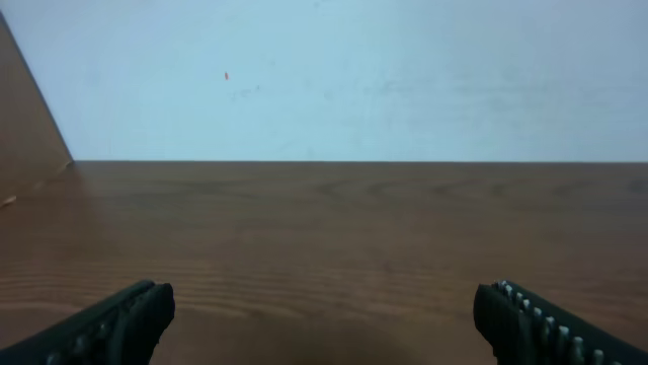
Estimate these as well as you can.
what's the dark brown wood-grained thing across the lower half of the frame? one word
Table
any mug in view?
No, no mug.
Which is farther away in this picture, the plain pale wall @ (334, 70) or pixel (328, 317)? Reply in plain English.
Of the plain pale wall @ (334, 70) and pixel (328, 317), the camera is farther from the plain pale wall @ (334, 70).
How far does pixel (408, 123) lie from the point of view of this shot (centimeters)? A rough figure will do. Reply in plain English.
Pixel (408, 123) sits 60 centimetres from the camera.
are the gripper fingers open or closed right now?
The fingers are open, with a wide gap between them.
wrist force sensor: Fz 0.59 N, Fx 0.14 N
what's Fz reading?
Fz is reading 0.59 N.
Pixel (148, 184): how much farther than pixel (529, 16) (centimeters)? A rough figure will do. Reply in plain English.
The camera's distance to pixel (148, 184) is greater than its distance to pixel (529, 16) by 8 centimetres.
